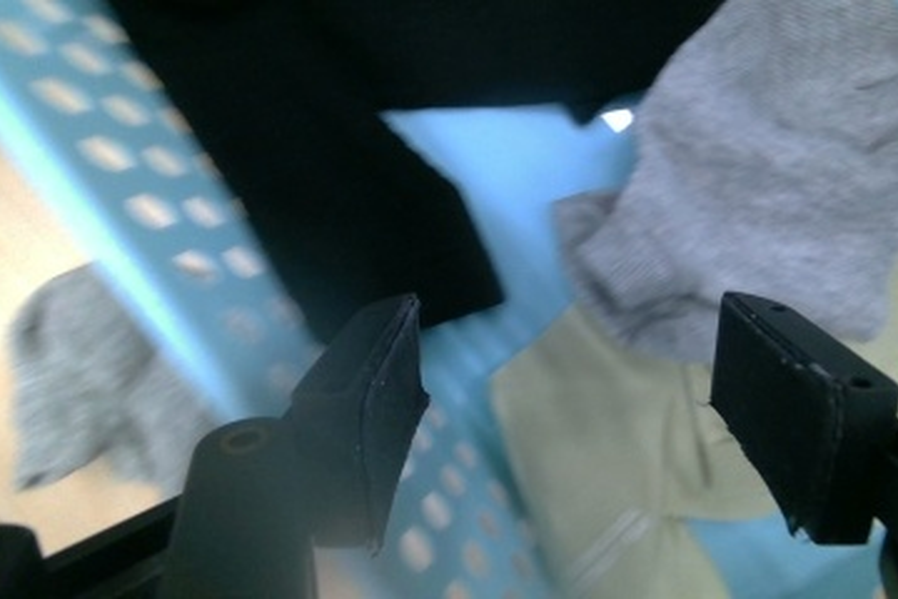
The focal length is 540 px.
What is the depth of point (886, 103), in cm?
13.8
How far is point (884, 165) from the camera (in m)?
0.133
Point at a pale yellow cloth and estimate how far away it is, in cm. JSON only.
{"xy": [629, 465], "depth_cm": 16.5}
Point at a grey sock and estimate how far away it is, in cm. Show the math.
Position in the image: (801, 118)
Endpoints: (651, 88), (888, 272)
Apparent size = sqrt((888 - 651)**2 + (272 - 88)**2) = 300 px
Real size ~ 7.7 cm
Depth = focal length * real size / apparent size = 540 * 7.7 / 300 = 13.9 cm
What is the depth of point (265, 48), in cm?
15.7
